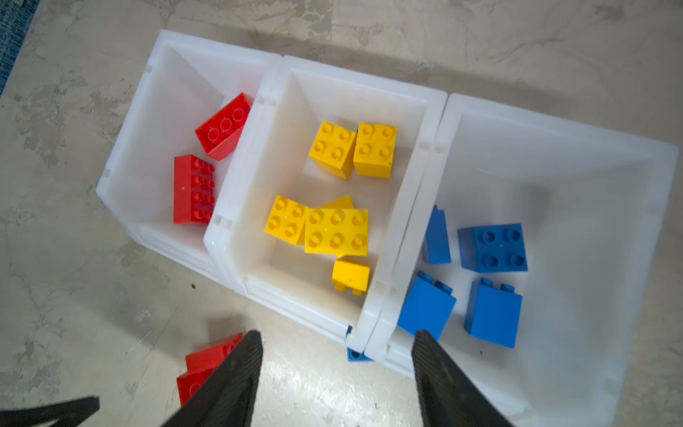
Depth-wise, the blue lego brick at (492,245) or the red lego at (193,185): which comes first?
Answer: Pretty sure it's the blue lego brick.
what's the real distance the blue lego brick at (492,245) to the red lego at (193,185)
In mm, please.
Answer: Estimated: 269 millimeters.
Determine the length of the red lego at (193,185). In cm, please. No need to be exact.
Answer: Probably 6 centimeters.
